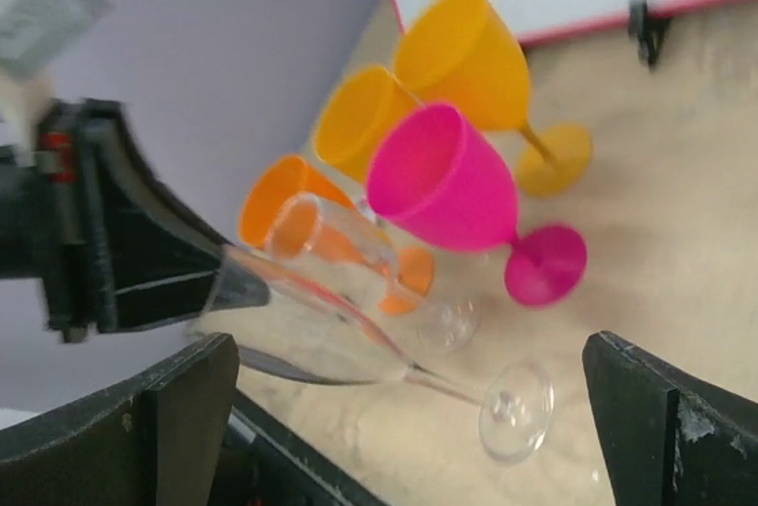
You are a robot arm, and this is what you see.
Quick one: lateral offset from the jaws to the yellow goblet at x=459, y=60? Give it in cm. 3.0cm right to line up with the yellow goblet at x=459, y=60.
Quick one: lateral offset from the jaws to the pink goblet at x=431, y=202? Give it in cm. 1.1cm right to line up with the pink goblet at x=431, y=202.
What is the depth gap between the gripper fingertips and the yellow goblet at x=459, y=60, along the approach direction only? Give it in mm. Roughly 273mm.
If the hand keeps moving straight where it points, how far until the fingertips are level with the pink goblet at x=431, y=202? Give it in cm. Around 17.0cm forward.
